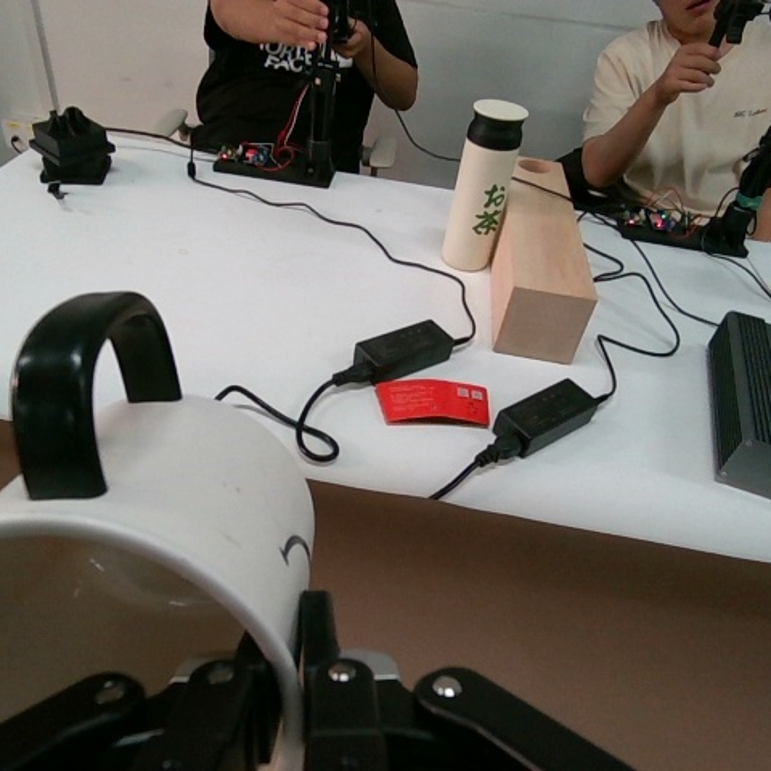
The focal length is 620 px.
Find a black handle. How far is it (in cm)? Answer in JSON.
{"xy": [53, 373], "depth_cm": 11.9}
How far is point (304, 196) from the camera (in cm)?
100.4
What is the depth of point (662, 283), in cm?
90.5
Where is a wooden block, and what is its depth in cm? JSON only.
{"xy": [543, 288], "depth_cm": 68.6}
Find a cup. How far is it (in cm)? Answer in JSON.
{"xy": [150, 538], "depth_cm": 12.1}
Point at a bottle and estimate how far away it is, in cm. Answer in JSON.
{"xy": [493, 135], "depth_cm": 75.8}
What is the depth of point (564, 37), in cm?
169.1
